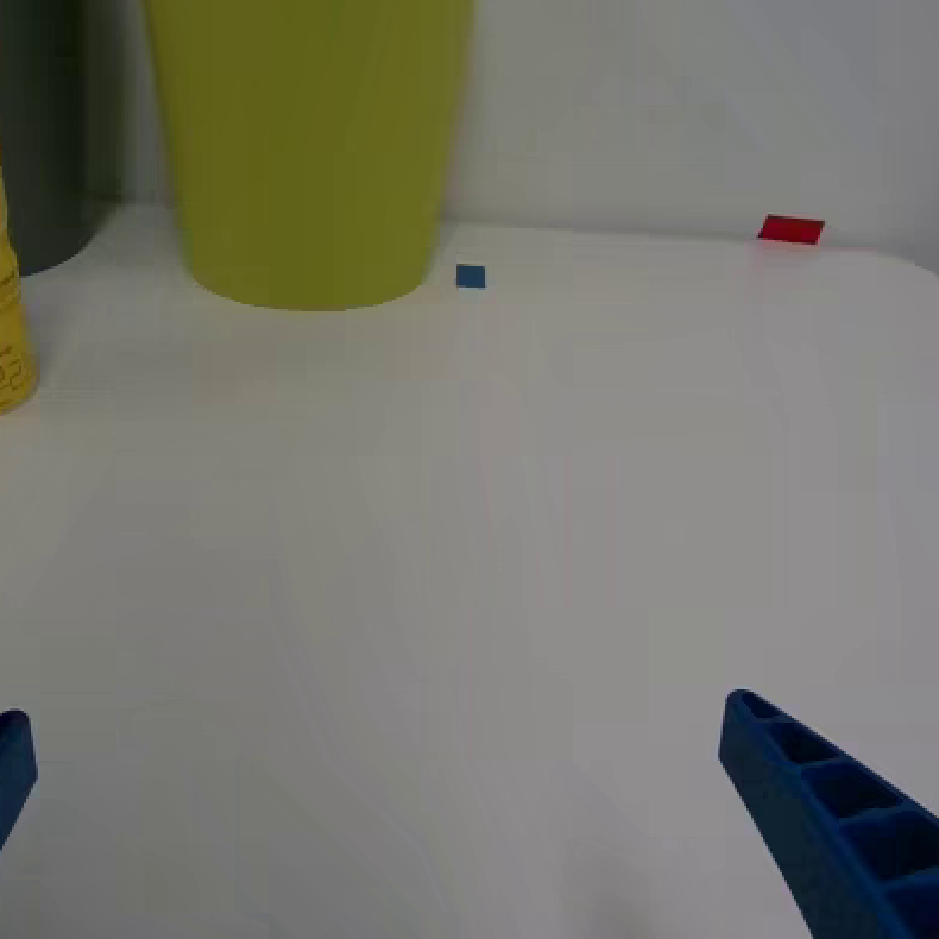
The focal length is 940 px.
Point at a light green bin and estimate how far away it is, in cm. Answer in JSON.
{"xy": [310, 62], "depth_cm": 46.0}
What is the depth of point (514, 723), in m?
0.296
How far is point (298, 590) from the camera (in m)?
0.343
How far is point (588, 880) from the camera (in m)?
0.252
